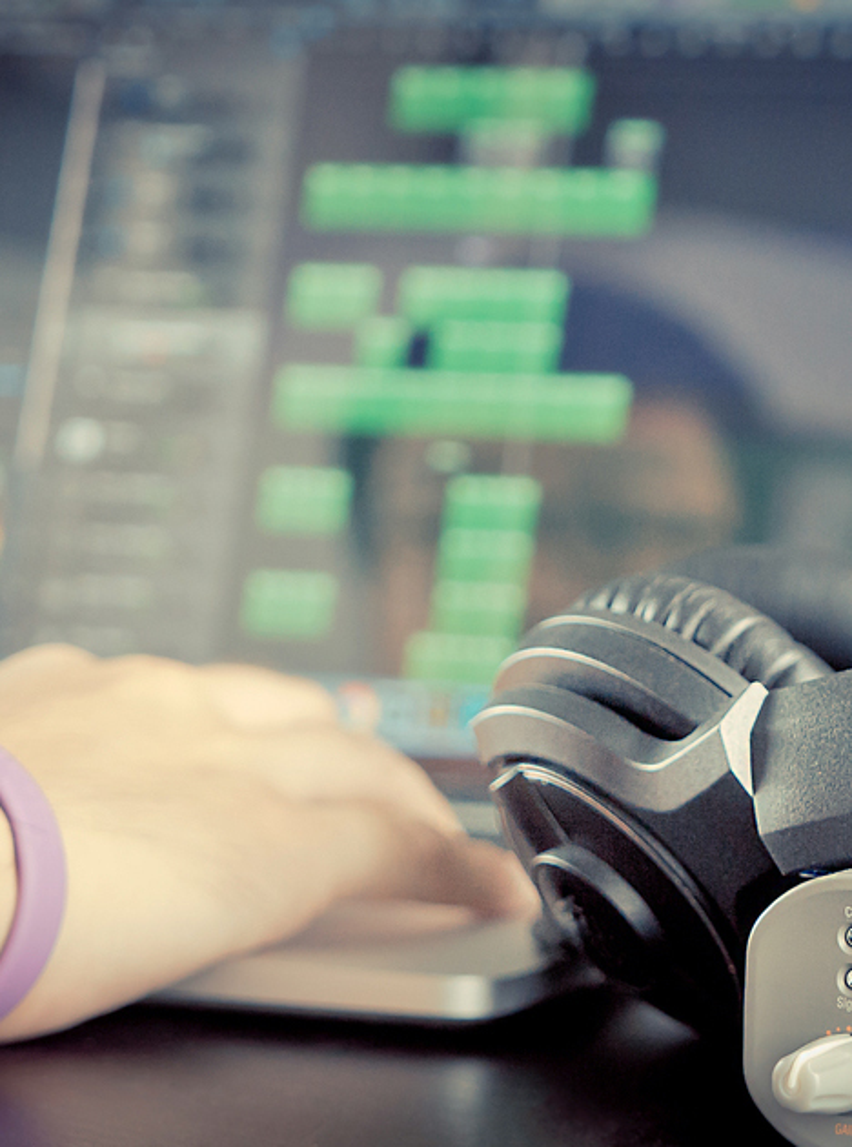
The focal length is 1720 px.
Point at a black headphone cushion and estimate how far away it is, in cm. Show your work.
Location: (712, 625)
Edge pixels: (608, 583), (829, 672)
Size in the image = sqrt((829 - 608)**2 + (672 - 583)**2) = 238 px
Actual size ~ 5.0 cm
Depth = focal length * actual size / size in the image = 1720 * 5.0 / 238 = 36.1 cm
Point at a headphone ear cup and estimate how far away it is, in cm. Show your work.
Location: (645, 778)
Edge pixels: (630, 578), (659, 1004)
Size in the image = sqrt((659 - 630)**2 + (1004 - 578)**2) = 427 px
Actual size ~ 8.9 cm
Depth = focal length * actual size / size in the image = 1720 * 8.9 / 427 = 35.9 cm
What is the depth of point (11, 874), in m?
0.359
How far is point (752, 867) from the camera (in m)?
0.340
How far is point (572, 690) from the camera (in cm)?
36.8
